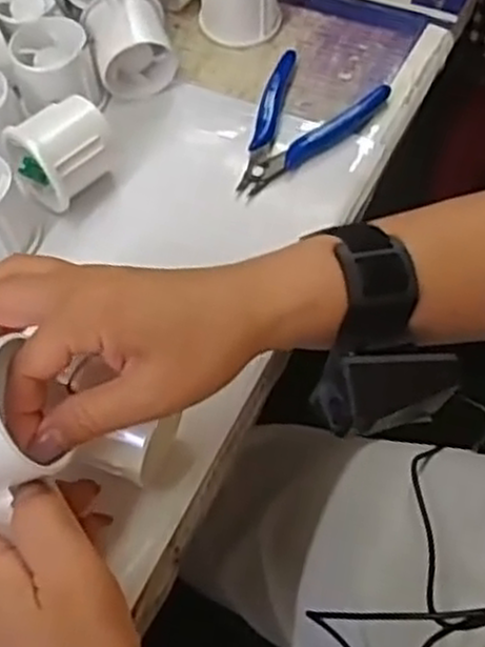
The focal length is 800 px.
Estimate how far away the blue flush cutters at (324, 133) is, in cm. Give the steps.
Endpoints: (292, 51), (242, 195)
Physical span ≈ 10.0 cm
Span in pixels = √((292 − 242)² + (195 − 51)²) = 152 px
Depth = focal length × physical span ÷ span in pixels = 800 × 10.0 ÷ 152 = 52.6 cm
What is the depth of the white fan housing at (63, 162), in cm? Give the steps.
Endpoints: (18, 181), (109, 129)
Physical span ≈ 6.5 cm
Span in pixels = √((109 − 18)² + (181 − 129)²) = 105 px
Depth = focal length × physical span ÷ span in pixels = 800 × 6.5 ÷ 105 = 49.5 cm
